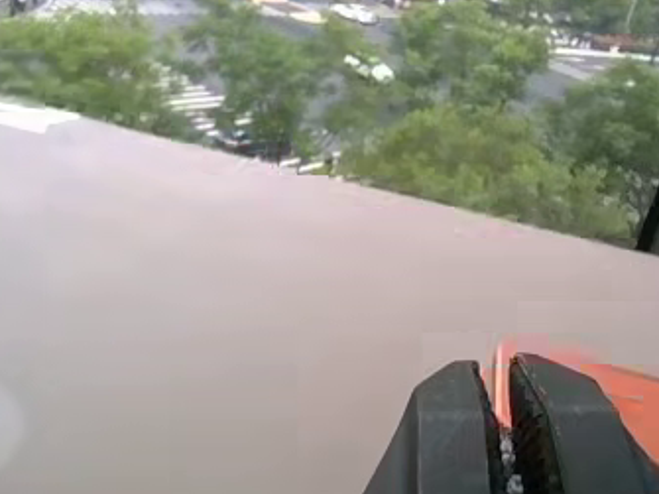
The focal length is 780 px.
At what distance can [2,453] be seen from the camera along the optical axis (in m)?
0.304

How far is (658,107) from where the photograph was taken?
1.073 metres

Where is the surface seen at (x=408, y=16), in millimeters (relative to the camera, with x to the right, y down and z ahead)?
(110, -311, 1088)

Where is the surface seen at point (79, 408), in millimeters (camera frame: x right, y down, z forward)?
(-105, 69, 336)

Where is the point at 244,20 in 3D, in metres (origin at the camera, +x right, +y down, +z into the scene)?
(-0.112, -0.310, 1.133)

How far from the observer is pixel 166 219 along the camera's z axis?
53.4 cm

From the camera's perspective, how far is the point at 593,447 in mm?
71

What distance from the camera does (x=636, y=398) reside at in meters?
0.385

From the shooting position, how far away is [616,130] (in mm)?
1098

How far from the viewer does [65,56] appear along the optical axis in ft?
3.958

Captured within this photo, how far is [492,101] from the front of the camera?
1.114m

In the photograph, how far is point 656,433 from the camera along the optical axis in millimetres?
356
